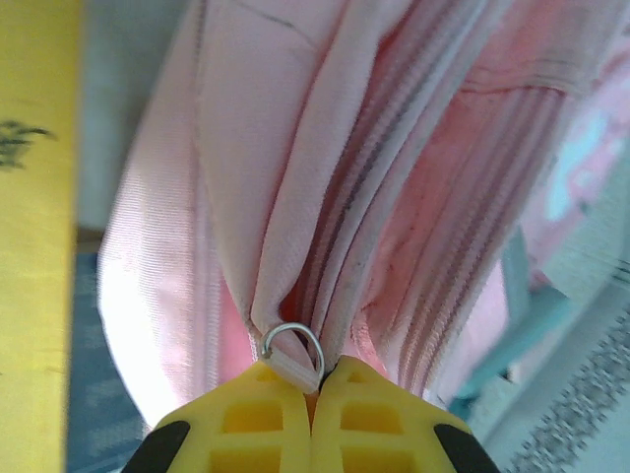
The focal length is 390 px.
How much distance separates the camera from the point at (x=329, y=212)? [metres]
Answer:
0.089 m, roughly.
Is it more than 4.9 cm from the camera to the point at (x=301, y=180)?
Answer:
Yep.
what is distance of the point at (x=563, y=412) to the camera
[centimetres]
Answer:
Maybe 69.4 cm.
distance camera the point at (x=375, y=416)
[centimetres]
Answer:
About 7.2 cm from the camera.
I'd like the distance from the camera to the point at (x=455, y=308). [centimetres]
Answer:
Somewhere near 11.3 cm.
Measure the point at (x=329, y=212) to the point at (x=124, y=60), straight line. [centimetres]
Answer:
roughly 10.5 cm
